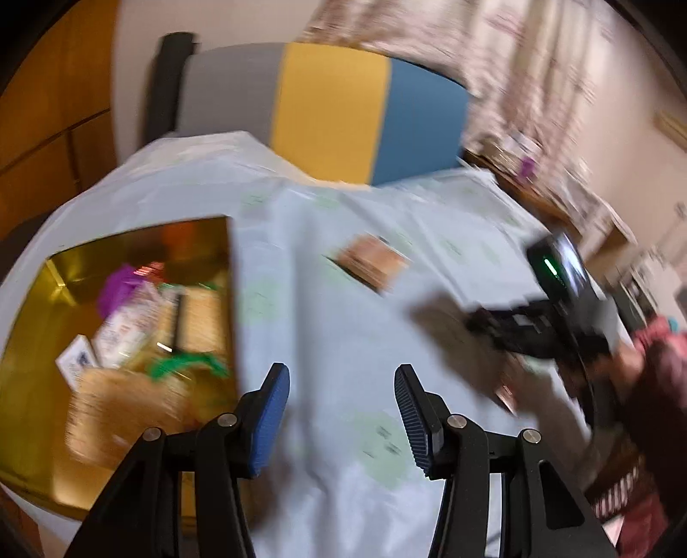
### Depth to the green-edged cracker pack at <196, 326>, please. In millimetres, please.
It's 168 millimetres away.

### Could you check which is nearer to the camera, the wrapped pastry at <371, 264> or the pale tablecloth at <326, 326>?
The pale tablecloth is closest.

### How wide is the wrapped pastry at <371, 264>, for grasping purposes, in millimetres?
Around 65 millimetres across.

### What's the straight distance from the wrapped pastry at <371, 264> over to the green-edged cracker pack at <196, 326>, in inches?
About 7 inches, straight-line.

